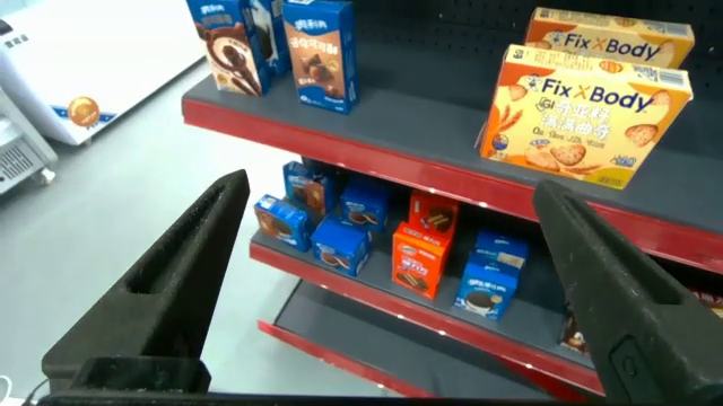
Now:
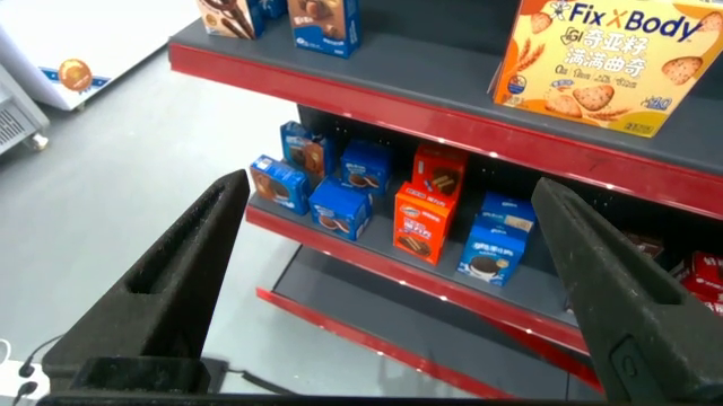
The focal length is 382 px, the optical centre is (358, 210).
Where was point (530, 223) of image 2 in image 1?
[521, 260]
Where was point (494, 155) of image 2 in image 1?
[481, 204]
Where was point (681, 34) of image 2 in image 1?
[637, 106]
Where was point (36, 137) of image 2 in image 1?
[44, 171]
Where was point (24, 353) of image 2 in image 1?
[24, 390]
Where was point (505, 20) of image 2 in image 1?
[490, 76]
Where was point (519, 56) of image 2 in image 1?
[500, 119]
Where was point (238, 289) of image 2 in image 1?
[240, 322]
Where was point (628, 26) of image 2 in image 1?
[592, 98]
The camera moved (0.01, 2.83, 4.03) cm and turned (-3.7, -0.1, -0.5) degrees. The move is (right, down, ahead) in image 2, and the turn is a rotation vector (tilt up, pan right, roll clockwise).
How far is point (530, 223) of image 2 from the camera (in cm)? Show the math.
Same point in image 1: (521, 260)
Lens distortion: small
With the camera's turn undone = (521, 260) rotated by (3.7, 0.1, 0.5) degrees = (520, 237)
Parallax in y = 237 − 223 = 14 px
Pixels from centre = 237 − 210 = 27 px
Depth = (focal length × move down − pixels from centre × move ahead) / parallax = (382 × 2.83 − 27 × 4.03) / 14 = (1081.06 − 108.81) / 14 = 972.25 / 14 = 69.4 cm
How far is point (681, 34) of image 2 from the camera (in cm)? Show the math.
Same point in image 1: (637, 106)
Lens distortion: small
With the camera's turn undone = (637, 106) rotated by (3.7, 0.1, 0.5) degrees = (645, 81)
Parallax in y = 81 − 34 = 47 px
Pixels from centre = 81 − 210 = -129 px
Depth = (focal length × move down − pixels from centre × move ahead) / parallax = (382 × 2.83 − (-129) × 4.03) / 47 = (1081.06 − (-519.87)) / 47 = 1600.93 / 47 = 34.1 cm
